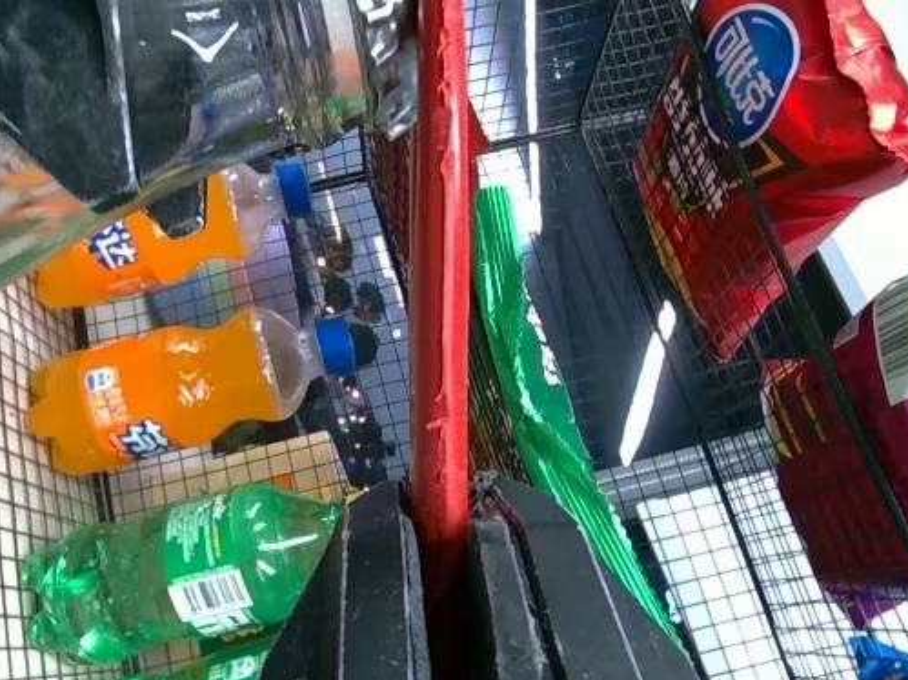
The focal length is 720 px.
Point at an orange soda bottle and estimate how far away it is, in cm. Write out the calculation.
Pixel: (130, 259)
Endpoints: (36, 294), (308, 185)
Size in the image = sqrt((308 - 36)^2 + (294 - 185)^2) = 293 px
Real size ≈ 15.8 cm
Distance from the camera = focal length * real size / size in the image = 720 * 15.8 / 293 = 38.8 cm
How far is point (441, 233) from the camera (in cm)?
7.5
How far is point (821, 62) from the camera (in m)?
0.256
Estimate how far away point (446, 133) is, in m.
0.074
